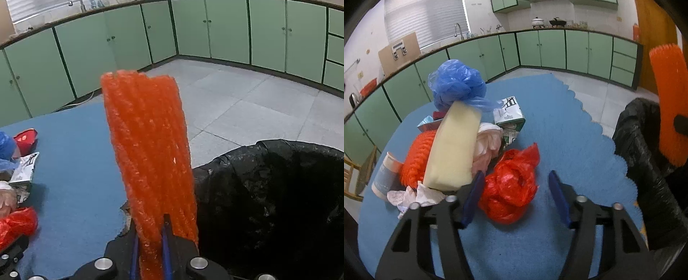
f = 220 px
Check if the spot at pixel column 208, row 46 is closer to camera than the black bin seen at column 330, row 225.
no
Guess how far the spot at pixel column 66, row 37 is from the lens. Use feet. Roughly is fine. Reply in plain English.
About 5 feet.
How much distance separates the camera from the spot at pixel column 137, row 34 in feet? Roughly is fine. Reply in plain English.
It's 7 feet away.
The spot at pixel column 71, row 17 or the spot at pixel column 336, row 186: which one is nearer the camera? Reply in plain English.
I'd say the spot at pixel column 336, row 186.
